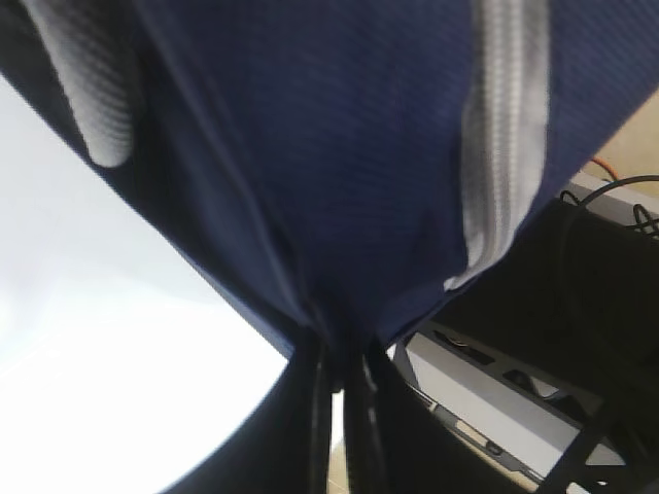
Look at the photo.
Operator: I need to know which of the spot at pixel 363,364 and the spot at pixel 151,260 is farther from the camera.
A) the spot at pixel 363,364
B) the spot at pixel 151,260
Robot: B)
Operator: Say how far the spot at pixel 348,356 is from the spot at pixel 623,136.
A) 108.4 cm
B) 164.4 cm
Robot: A)
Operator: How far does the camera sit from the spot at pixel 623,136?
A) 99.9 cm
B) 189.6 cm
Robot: A)
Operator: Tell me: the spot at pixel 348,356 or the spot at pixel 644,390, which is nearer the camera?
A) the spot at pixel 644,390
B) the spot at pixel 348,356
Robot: B)
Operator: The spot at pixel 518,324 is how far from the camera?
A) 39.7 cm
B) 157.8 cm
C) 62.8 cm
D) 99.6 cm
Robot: C)
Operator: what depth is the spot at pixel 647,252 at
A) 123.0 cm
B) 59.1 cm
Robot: B)
